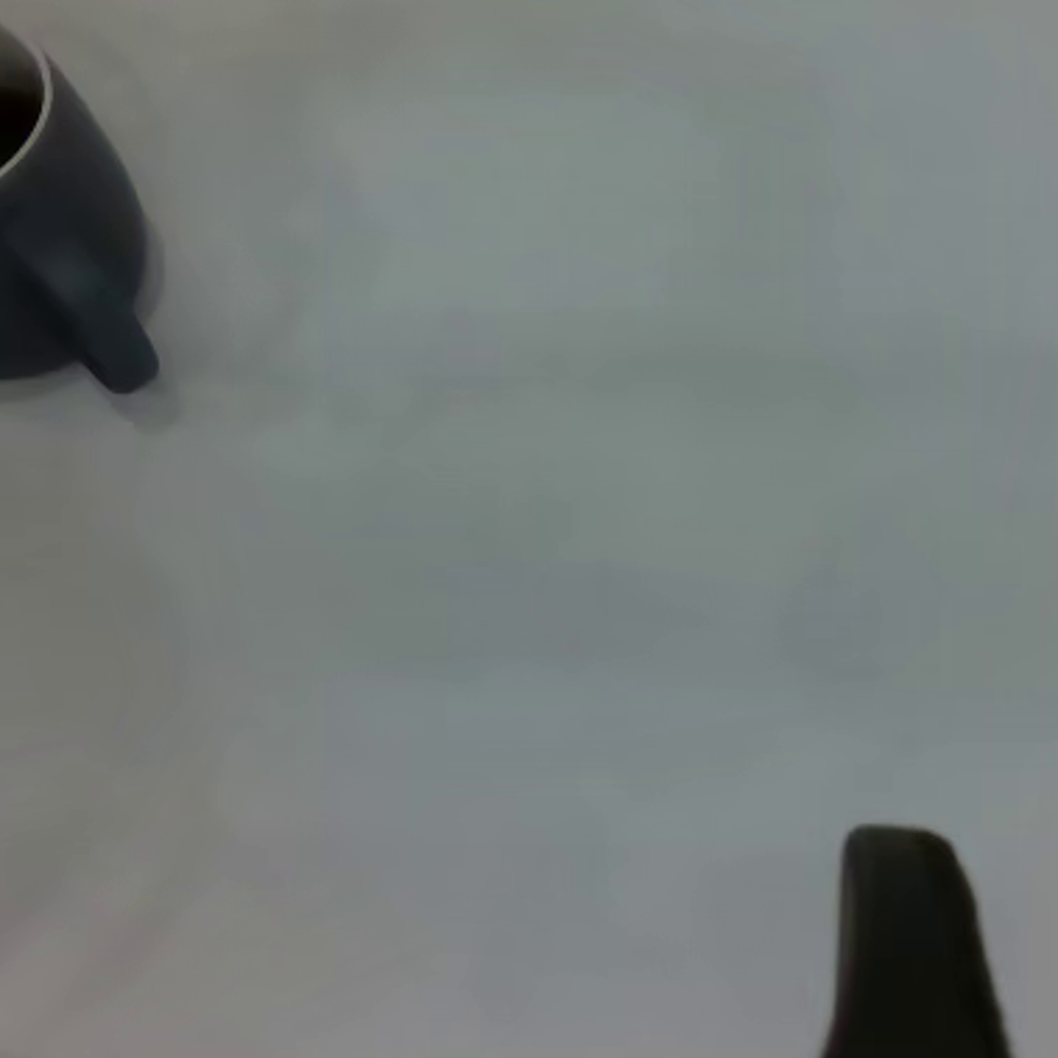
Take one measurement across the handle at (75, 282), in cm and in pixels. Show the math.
Real size ~ 5.8 cm
Opposite edges: (40, 227), (141, 385)
Size in the image = sqrt((141 - 40)**2 + (385 - 227)**2) = 188 px
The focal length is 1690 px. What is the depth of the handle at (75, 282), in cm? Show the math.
Depth = focal length * real size / size in the image = 1690 * 5.8 / 188 = 52.1 cm
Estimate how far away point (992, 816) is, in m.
0.477
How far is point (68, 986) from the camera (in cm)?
45.7
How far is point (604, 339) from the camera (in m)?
0.556
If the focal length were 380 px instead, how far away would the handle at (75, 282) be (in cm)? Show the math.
Depth = focal length * real size / size in the image = 380 * 5.8 / 188 = 11.7 cm
